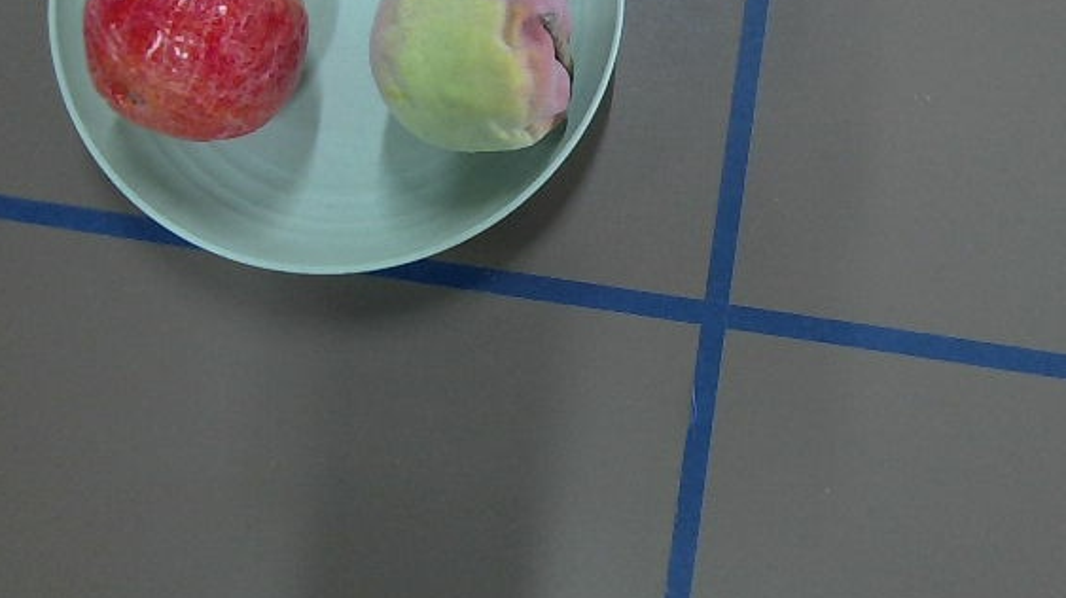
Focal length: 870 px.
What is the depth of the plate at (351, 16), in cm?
34.4
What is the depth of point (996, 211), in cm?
37.0
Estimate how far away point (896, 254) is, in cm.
36.7
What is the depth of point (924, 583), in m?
0.350
